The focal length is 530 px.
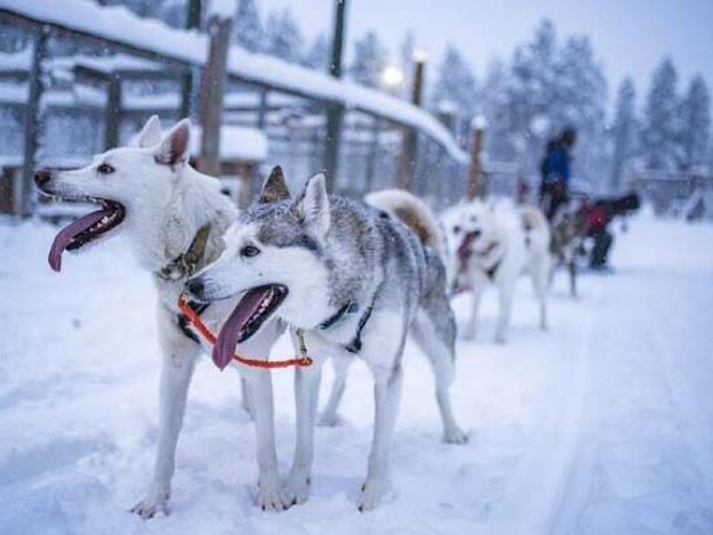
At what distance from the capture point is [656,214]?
957 inches

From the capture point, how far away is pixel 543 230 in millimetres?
6764

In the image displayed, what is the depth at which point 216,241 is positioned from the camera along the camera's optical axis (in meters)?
2.41

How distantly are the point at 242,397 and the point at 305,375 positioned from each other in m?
1.06

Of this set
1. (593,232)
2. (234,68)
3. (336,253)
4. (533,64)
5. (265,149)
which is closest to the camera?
(336,253)

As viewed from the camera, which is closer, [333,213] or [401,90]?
[333,213]

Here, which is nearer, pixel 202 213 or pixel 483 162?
pixel 202 213

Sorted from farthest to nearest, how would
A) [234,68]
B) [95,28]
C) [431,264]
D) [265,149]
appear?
[265,149]
[234,68]
[95,28]
[431,264]

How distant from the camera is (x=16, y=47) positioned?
23.8 ft

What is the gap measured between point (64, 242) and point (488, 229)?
4.55 m

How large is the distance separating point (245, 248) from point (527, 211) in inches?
216

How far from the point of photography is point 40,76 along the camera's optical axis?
6493 millimetres

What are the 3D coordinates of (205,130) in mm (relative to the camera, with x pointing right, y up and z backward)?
(-1437, 1302, -5020)

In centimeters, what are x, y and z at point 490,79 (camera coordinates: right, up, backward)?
(1326, 1864, -5282)

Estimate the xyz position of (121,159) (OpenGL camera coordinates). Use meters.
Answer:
(-1.03, 0.47, -2.30)

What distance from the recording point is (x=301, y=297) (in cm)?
214

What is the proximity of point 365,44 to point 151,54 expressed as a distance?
1618 inches

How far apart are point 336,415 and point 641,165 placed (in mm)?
45188

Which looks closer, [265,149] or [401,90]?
[265,149]

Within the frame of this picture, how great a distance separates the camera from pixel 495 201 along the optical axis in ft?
20.9

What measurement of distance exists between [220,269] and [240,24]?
116ft

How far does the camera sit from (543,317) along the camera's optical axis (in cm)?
614

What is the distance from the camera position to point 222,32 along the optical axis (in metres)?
5.08
